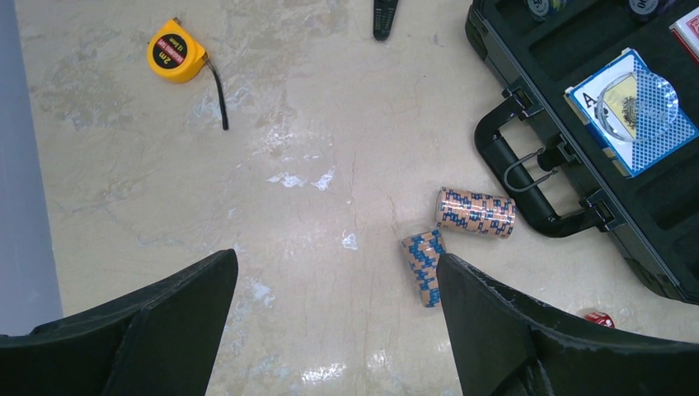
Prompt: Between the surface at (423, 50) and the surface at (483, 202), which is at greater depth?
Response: The surface at (423, 50)

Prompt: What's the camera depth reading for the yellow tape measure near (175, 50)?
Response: 385mm

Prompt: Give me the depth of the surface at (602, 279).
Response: 349mm

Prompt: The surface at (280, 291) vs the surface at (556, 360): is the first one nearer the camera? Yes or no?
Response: No

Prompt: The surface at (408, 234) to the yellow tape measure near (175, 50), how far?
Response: 321mm

